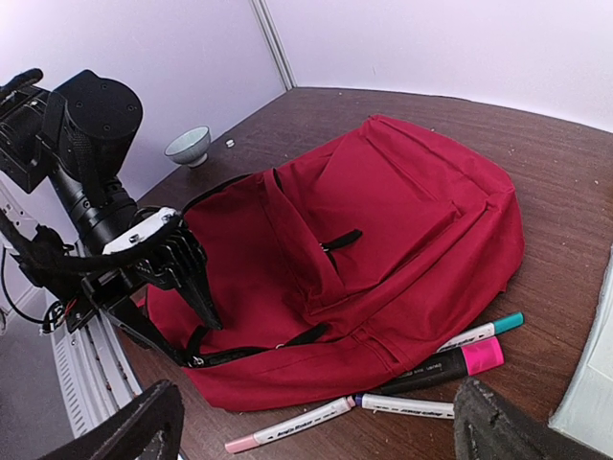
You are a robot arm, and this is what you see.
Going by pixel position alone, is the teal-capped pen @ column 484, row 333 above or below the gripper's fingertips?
above
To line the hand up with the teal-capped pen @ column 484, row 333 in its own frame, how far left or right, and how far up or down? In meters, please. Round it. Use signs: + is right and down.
+0.15, +0.09
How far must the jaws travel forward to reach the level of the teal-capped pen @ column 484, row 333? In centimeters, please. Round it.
13
